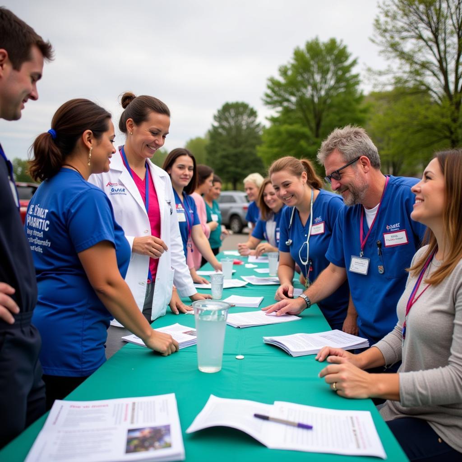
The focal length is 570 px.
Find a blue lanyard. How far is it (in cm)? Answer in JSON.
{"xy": [145, 178], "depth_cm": 195.3}
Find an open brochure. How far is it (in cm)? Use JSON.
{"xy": [316, 342], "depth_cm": 149.9}
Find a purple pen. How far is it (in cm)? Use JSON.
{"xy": [284, 422], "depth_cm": 108.9}
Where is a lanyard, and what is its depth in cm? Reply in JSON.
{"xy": [414, 291], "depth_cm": 139.6}
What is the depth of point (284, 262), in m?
2.389
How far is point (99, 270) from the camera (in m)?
1.292
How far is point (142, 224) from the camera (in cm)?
183.1
